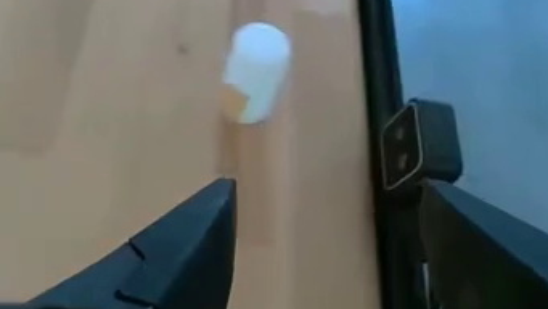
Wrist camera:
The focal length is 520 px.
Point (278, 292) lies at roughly 11.3 inches from the camera.
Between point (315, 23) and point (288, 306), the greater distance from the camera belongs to point (315, 23).
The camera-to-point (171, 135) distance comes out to 12.4 inches.
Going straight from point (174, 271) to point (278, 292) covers 8.9 inches.
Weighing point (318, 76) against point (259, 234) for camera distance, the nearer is point (259, 234).
